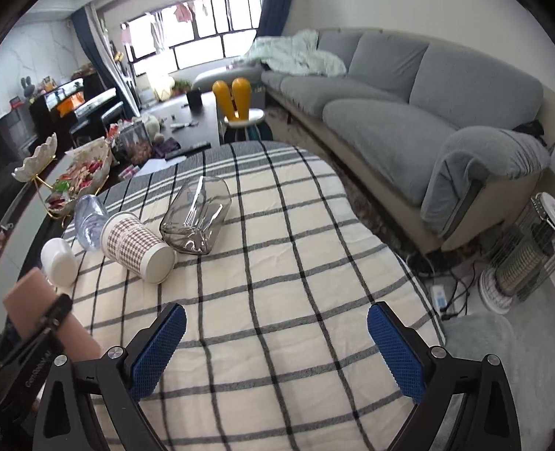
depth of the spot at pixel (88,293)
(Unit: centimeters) I'd say 24.1 cm.
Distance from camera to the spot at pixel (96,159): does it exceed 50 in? No.
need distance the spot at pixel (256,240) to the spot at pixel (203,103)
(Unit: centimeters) Somewhere around 124.0 cm.
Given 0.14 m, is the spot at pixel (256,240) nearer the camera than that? No.
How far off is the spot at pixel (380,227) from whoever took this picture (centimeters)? 91.8 cm.
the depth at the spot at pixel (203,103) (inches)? I'd say 46.2 in.
